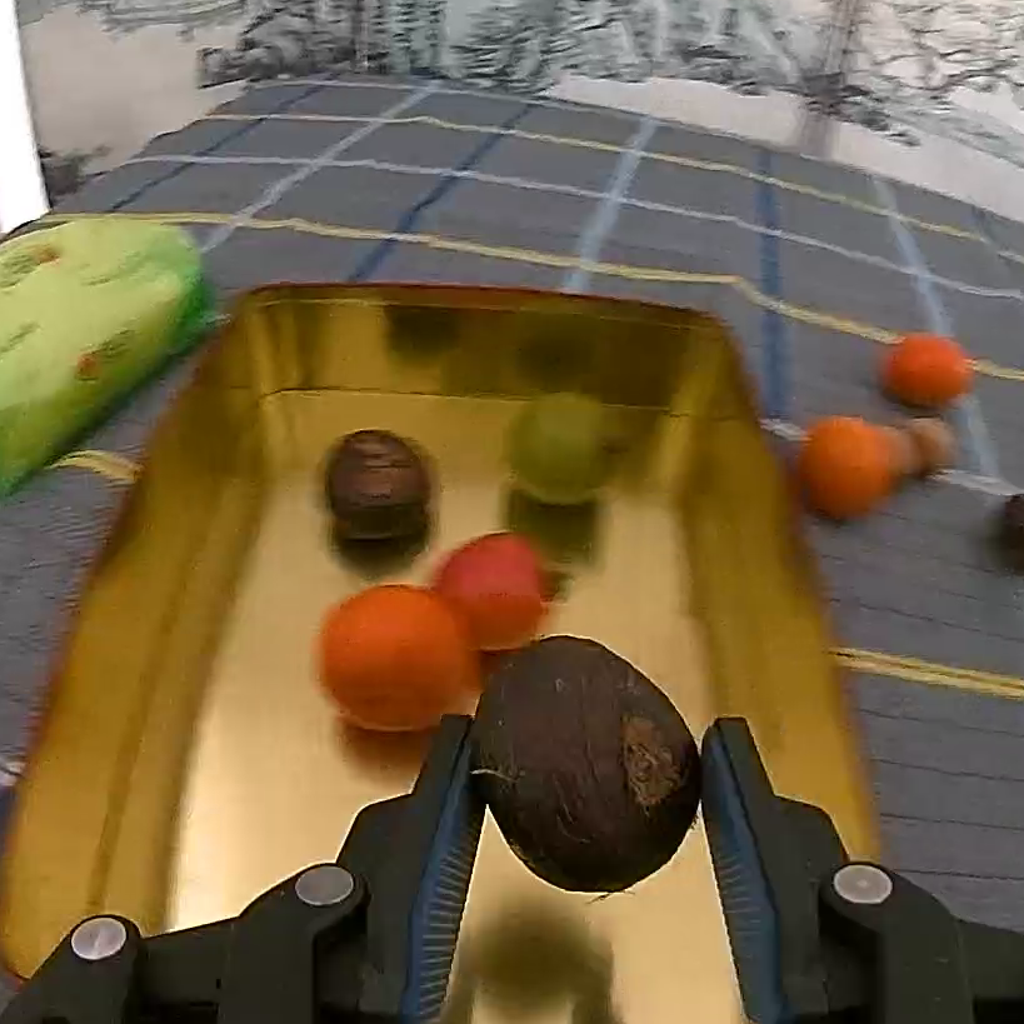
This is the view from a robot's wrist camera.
What is the Euclidean distance between the brown fruit at (584, 778) and the green fruit at (559, 445)?
14.7 centimetres

How much is the width of the dark fruit at (378, 480)?
3.4 centimetres

Estimate the camera's range to the gold tin.
22.5 centimetres

I want to know how far the dark fruit at (378, 480) is from the gold tin at (760, 495).
11.5 centimetres

How distant is the red fruit at (489, 592) from the green pack at (50, 370)?
18.3 centimetres

